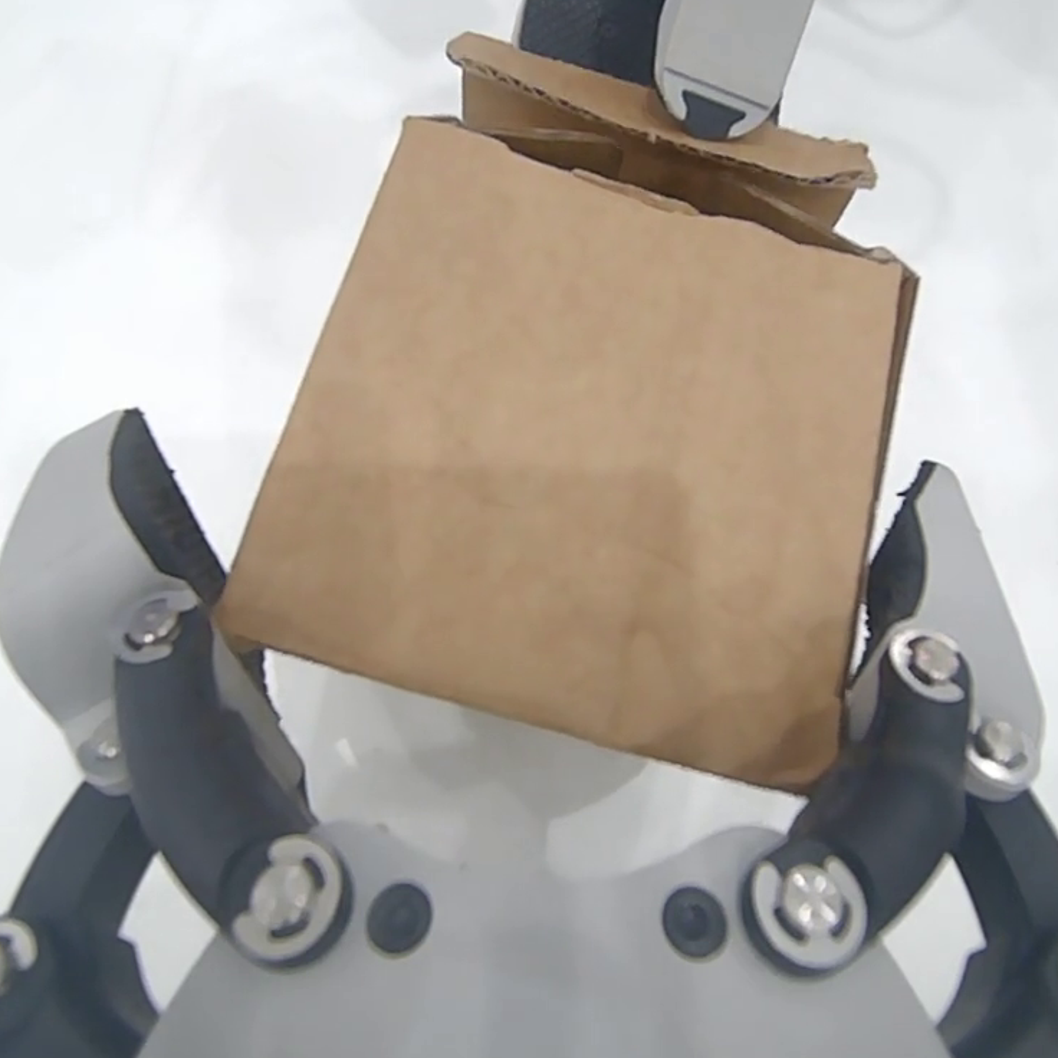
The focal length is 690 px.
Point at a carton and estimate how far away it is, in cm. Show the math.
Position in the image: (582, 473)
Edges: (323, 329), (877, 488)
Apparent size = sqrt((877 - 323)^2 + (488 - 329)^2) = 576 px
Physical size: about 8.0 cm
Distance from the camera = focal length * physical size / apparent size = 690 * 8.0 / 576 = 9.6 cm
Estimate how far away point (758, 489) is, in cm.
9.2
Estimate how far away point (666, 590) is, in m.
0.087
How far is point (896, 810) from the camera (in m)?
0.066
